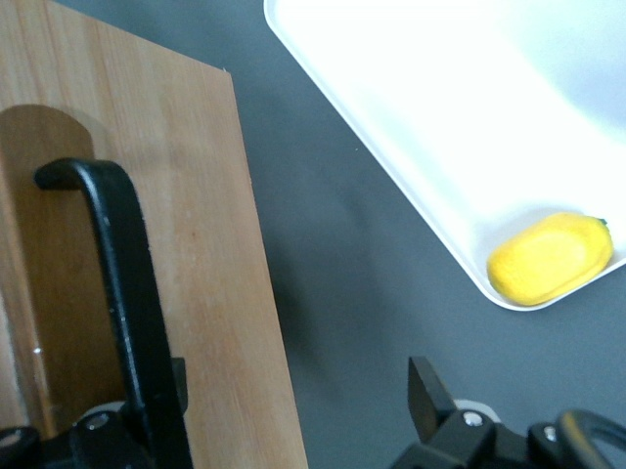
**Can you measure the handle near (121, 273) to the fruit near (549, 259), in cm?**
25.7 centimetres

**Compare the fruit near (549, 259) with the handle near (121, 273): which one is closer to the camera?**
the handle

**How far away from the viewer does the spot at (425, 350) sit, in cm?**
34.8 centimetres

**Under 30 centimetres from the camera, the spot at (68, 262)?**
yes

